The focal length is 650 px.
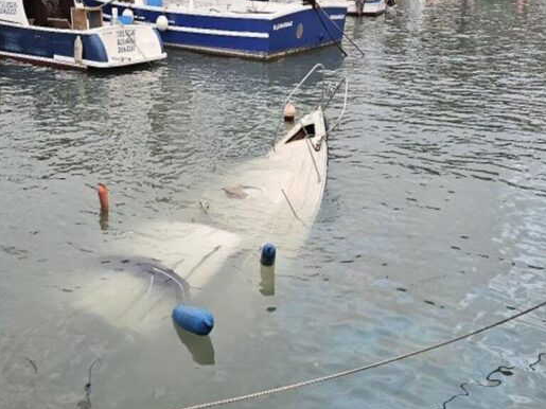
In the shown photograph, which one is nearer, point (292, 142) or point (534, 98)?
point (292, 142)

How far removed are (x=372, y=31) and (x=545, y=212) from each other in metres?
27.1

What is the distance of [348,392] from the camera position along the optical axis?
7.41m

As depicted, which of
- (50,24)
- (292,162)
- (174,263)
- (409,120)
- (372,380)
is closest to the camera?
(372,380)

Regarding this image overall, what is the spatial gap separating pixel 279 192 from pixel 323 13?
751 inches

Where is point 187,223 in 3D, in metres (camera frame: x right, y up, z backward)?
(-1.50, -0.32, -11.21)

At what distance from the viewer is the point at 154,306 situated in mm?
8617

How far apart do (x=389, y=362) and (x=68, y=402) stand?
3.77 m

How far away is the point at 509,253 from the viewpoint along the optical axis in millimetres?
10845

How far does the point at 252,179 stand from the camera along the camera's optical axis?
43.6 ft

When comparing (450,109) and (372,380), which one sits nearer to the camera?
(372,380)

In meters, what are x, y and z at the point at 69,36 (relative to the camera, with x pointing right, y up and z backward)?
(-7.16, 5.90, -22.54)

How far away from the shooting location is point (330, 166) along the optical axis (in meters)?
14.6

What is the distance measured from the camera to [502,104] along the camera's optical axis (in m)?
20.8

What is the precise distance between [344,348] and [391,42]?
27445 mm

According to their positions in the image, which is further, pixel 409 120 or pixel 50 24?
pixel 50 24

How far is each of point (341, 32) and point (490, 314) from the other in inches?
946

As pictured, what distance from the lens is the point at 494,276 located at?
33.2 feet

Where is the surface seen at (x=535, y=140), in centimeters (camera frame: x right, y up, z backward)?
(668, 163, -1705)

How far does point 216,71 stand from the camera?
2461cm

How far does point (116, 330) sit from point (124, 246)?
7.79ft

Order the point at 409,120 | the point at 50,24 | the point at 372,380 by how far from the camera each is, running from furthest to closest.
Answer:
the point at 50,24 > the point at 409,120 > the point at 372,380

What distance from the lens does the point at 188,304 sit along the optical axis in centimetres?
879
